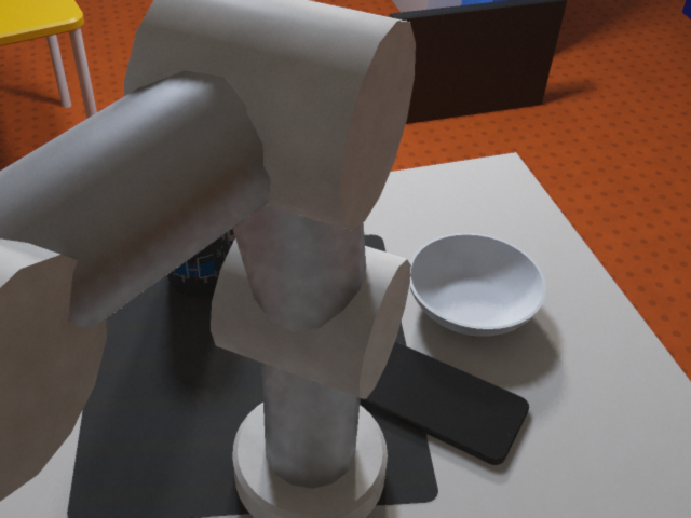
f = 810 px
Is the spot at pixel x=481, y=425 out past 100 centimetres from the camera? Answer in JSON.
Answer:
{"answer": false}
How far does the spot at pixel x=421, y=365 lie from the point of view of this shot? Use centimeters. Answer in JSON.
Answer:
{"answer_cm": 74.3}
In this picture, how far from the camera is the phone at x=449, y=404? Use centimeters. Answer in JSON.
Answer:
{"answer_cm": 71.2}
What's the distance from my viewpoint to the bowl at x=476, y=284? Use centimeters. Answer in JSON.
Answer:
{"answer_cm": 83.0}
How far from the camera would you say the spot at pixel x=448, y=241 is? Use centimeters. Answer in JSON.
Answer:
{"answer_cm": 83.3}
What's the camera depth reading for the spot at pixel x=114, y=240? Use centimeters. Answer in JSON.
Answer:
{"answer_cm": 29.8}
